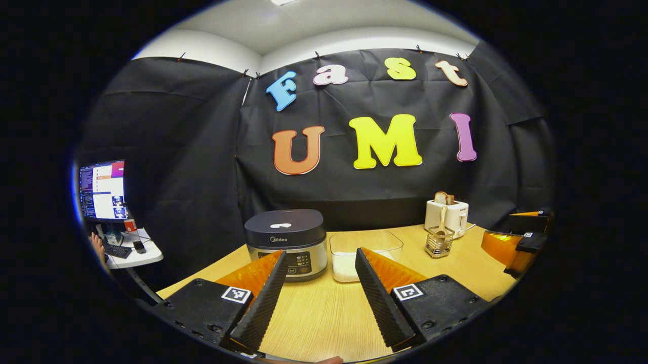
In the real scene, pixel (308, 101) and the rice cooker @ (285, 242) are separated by 85.6 cm, point to point.
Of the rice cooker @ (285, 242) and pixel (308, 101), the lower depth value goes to the rice cooker @ (285, 242).
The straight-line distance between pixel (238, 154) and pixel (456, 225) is 119.9 cm.
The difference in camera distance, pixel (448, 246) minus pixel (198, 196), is -37.9 cm.
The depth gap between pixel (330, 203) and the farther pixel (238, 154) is 12.7 cm.
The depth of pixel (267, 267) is 10.8 cm.
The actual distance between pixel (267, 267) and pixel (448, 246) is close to 50.7 cm.
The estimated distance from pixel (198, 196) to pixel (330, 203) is 75.9 cm.
